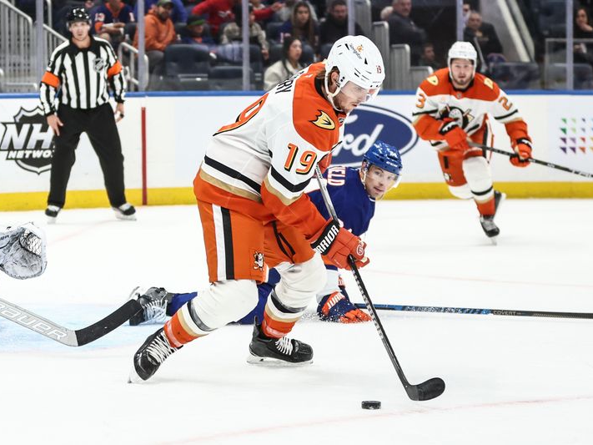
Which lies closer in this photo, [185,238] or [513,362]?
[513,362]

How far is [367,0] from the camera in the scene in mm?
16750

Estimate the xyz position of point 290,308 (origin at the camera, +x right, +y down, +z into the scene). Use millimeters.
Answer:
(-17, 252, 6242)

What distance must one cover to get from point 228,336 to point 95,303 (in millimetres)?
1350

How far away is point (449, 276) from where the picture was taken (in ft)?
32.4

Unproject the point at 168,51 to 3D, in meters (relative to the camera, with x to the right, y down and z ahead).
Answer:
(-0.98, -1.30, 16.19)

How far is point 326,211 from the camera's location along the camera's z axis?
770 cm

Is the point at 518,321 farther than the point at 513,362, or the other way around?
the point at 518,321

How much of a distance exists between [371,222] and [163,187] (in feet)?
8.15

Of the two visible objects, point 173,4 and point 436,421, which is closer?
point 436,421

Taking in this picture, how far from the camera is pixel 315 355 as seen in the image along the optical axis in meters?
6.73

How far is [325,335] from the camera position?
7.32 meters

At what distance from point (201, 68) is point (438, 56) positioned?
1.94 meters

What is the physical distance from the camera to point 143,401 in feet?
18.2

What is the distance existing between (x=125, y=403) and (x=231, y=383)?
0.55 metres

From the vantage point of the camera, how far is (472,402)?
554cm

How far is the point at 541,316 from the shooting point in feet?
25.1

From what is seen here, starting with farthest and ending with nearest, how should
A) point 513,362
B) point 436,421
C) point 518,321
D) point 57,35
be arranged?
point 57,35 > point 518,321 > point 513,362 > point 436,421

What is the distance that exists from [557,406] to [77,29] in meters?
8.86

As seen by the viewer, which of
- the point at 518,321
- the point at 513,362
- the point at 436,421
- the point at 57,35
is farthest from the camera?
the point at 57,35

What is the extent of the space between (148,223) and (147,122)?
195cm

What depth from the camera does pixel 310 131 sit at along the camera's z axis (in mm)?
5477

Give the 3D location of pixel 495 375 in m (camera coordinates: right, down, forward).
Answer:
(0.58, 0.44, 6.16)
